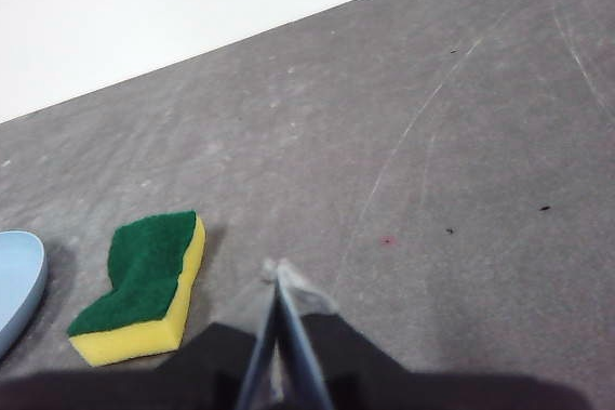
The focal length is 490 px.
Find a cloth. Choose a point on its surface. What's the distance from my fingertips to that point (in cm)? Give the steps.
Where the fingertips would meet: at (277, 276), depth ≈ 13.4 cm
Cloth: at (145, 287), depth ≈ 29.1 cm
Forward = object depth − fingertip depth = 29.1 − 13.4 = 15.7 cm
Right of the fingertips ≈ -7.9 cm
Down from the fingertips ≈ 3.7 cm
Distance = √(forward² + right² + down²) = √(15.7² + (-7.9)² + 3.7²) = 18.0 cm
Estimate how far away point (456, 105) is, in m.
0.39
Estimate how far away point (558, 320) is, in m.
0.22
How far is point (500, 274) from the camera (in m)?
0.25
